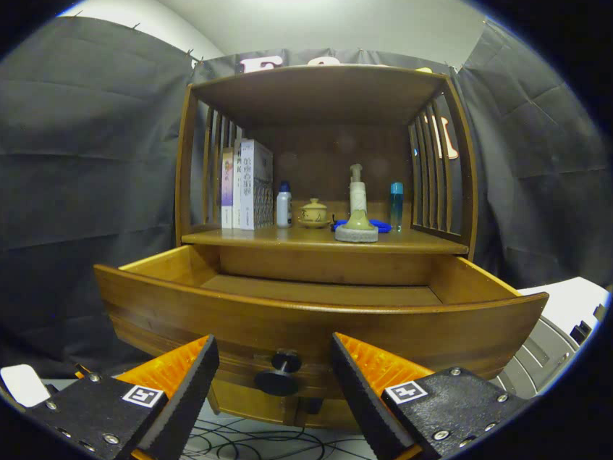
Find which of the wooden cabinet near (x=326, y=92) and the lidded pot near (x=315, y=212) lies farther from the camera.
The lidded pot, I'd say.
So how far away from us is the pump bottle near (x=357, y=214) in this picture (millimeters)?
Looks like 413 mm.
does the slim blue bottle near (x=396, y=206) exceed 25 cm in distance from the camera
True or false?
true
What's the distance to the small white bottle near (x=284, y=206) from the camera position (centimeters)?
The small white bottle near (x=284, y=206) sits about 61.0 cm away.
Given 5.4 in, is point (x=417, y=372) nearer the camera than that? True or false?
true
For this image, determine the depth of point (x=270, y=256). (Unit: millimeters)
Point (x=270, y=256) sits about 505 mm away.
